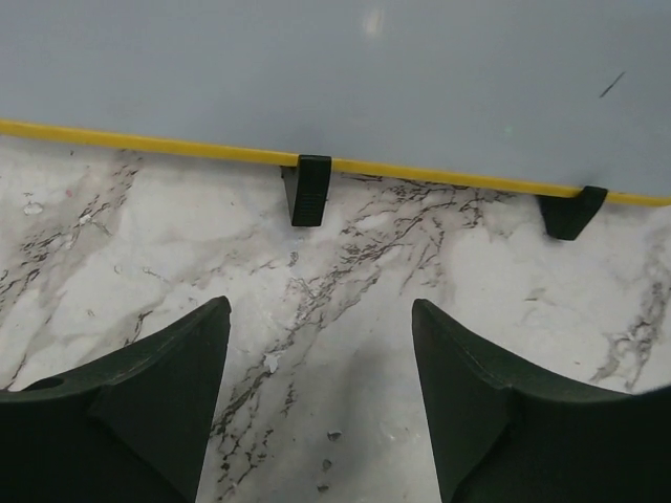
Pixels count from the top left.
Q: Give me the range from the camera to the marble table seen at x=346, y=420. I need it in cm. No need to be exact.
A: 16 centimetres.
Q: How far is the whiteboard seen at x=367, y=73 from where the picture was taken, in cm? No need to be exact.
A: 15 centimetres.
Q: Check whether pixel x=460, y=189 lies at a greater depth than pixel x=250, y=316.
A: Yes.
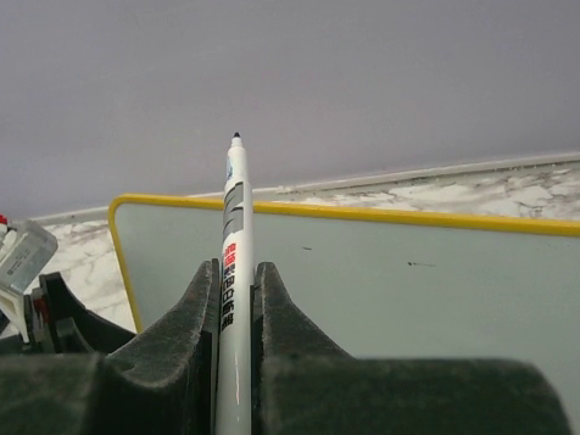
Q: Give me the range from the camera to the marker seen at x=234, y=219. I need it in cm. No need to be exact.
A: 15 centimetres.
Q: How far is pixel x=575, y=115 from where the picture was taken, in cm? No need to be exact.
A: 62 centimetres.
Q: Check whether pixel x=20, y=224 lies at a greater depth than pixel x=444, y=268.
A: Yes.
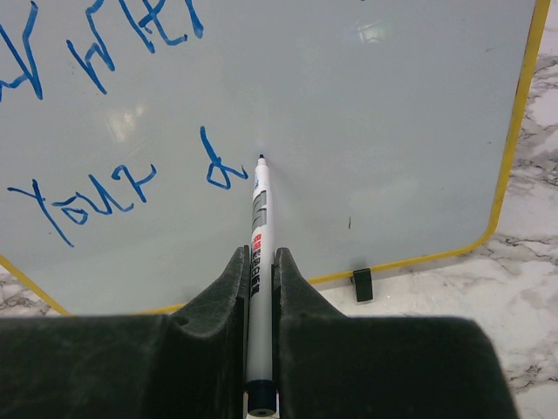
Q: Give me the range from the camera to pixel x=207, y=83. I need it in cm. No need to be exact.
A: 17 centimetres.
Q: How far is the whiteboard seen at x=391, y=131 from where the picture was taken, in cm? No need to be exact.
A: 20 centimetres.
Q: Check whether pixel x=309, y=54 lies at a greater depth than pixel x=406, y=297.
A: No.
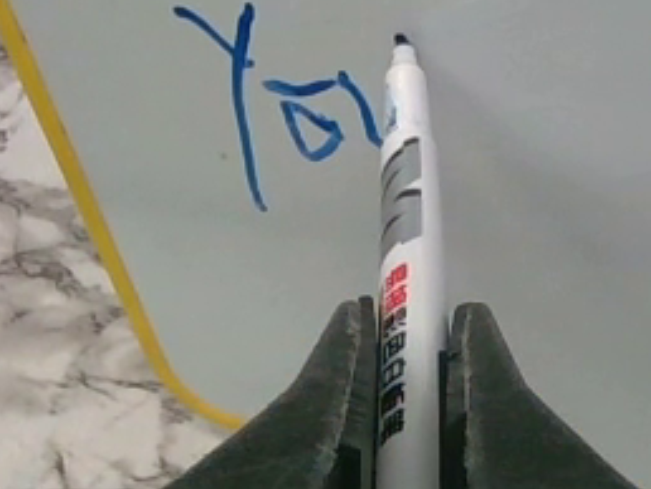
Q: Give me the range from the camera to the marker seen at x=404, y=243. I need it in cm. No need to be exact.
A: 15 centimetres.
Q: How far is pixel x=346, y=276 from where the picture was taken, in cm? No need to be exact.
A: 25 centimetres.
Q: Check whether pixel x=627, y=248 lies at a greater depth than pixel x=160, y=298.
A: No.
